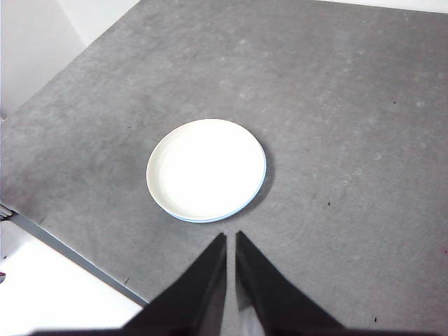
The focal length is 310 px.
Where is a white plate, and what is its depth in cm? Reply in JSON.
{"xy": [206, 171], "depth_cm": 55.1}
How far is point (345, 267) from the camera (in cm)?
42.9
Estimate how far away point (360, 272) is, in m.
0.422
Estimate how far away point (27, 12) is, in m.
1.241
